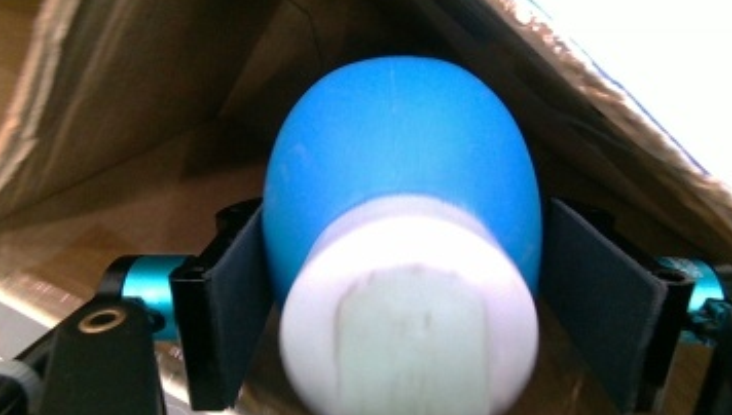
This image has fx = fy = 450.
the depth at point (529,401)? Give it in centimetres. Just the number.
14
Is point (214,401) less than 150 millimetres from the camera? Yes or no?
yes
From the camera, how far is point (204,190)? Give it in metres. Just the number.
0.16
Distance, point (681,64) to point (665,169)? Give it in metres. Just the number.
0.19
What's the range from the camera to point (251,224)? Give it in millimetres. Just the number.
87
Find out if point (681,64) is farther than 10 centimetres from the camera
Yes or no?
yes
